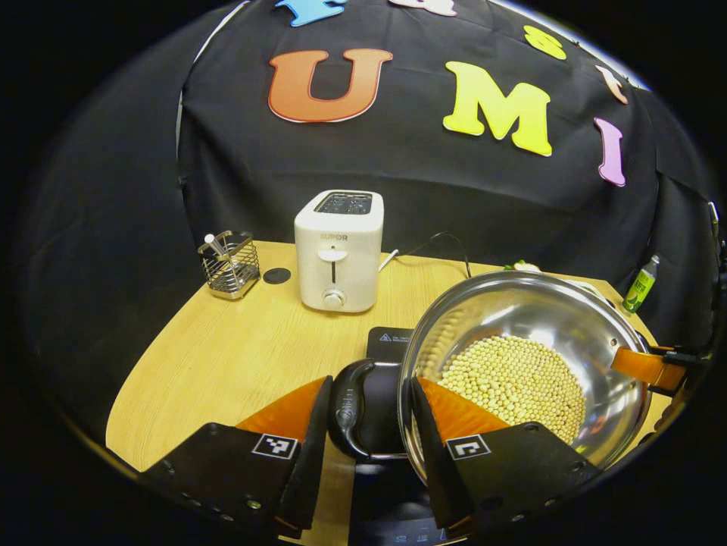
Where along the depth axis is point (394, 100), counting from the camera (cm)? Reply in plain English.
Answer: It's 42.8 cm away.
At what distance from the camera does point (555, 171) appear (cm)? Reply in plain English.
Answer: About 47.5 cm from the camera.
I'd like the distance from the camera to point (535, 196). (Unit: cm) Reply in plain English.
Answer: It's roughly 52.0 cm from the lens.
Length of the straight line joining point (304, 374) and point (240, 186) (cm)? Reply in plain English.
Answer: Just about 53.1 cm.
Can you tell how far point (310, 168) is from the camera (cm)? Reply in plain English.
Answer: Roughly 51.1 cm.
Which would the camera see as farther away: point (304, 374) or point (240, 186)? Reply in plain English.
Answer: Point (240, 186), it's more distant.
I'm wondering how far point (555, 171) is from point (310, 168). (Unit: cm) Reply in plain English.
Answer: I'd say 67.9 cm.
